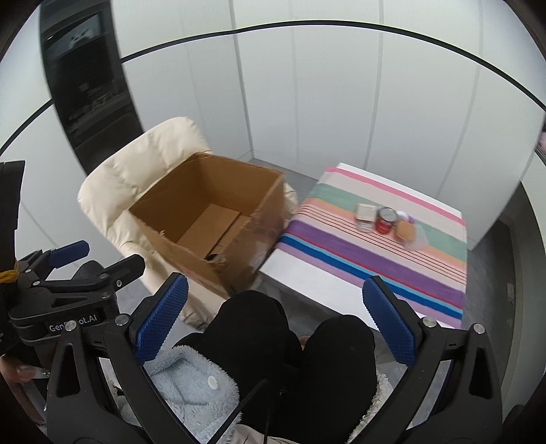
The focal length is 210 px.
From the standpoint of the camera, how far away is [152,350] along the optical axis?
0.07m

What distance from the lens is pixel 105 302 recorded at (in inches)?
3.28

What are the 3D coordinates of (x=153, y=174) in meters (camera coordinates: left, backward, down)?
(0.414, -0.631, -0.145)

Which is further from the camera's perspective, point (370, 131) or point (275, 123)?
point (275, 123)

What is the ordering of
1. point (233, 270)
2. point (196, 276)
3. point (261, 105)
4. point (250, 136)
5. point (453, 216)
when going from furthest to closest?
point (250, 136), point (261, 105), point (453, 216), point (196, 276), point (233, 270)

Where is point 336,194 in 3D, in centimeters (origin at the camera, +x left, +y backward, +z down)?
(-20.4, -66.7, -7.2)

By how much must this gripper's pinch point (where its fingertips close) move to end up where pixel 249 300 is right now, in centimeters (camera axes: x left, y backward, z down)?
(4.5, -22.6, 11.5)

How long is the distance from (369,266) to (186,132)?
721 mm

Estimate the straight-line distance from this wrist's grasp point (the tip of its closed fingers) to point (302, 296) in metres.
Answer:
0.38

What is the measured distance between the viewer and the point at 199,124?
3.688 ft

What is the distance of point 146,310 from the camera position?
71mm

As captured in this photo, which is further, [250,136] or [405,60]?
[250,136]

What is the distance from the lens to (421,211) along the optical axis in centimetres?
58.5

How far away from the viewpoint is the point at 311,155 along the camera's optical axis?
1.31m

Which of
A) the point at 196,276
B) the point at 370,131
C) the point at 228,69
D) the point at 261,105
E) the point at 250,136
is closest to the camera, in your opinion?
the point at 196,276

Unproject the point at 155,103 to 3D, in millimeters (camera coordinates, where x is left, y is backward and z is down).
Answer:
(598, -833, -566)

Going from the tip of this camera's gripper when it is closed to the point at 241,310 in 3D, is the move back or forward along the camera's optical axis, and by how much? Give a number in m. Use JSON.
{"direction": "forward", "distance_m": 0.203}

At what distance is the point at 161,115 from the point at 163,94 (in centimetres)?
11.6

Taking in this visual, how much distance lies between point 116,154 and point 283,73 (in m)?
0.97

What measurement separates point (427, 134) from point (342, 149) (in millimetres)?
504

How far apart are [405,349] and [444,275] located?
0.56 metres

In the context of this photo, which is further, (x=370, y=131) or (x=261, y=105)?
(x=261, y=105)

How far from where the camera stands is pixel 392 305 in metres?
0.08

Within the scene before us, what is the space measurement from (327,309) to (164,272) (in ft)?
1.47

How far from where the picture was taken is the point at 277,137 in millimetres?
1380

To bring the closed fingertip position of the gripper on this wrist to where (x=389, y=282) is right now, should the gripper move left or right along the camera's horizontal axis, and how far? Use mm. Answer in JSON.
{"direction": "right", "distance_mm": 284}

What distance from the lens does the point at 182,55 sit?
787mm
